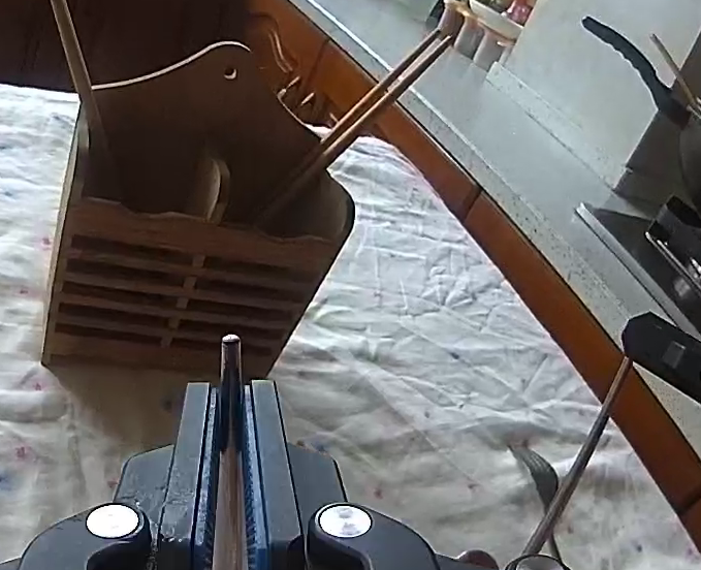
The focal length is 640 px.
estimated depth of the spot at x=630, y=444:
58.7 centimetres
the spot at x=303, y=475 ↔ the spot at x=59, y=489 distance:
24.3 centimetres
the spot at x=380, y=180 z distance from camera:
70.8 centimetres
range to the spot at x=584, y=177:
94.3 centimetres
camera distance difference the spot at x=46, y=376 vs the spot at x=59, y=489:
4.6 centimetres
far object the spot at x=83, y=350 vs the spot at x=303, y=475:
the spot at x=83, y=350
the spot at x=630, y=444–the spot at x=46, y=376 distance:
53.5 centimetres
